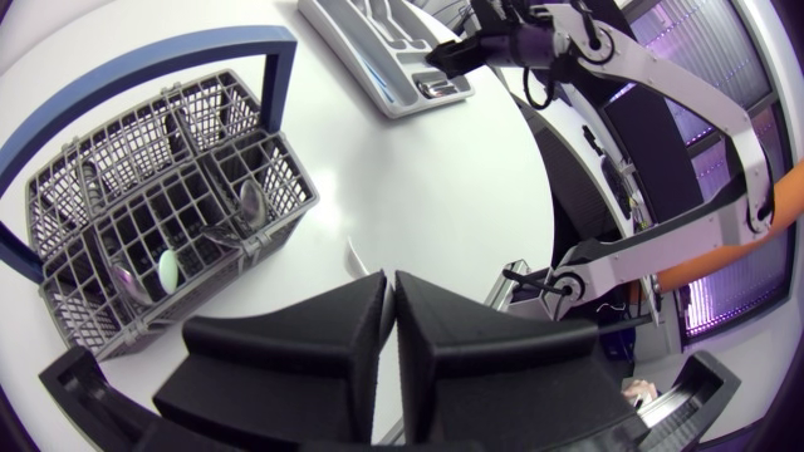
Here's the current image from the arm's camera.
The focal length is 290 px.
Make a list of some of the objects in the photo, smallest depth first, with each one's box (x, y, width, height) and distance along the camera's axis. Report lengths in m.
metal spoon: [200, 225, 41, 24], 0.148 m
metal spoon: [240, 180, 28, 51], 0.152 m

